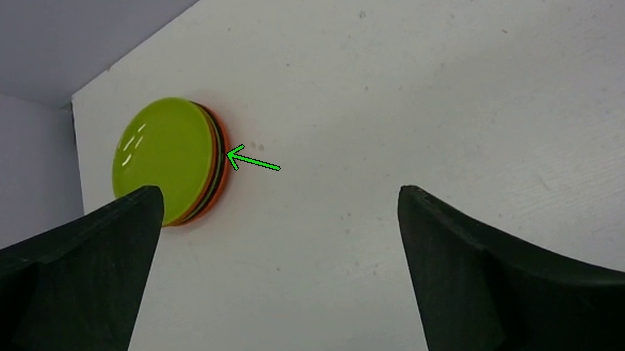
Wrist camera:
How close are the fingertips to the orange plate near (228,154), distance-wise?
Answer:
About 0.331m
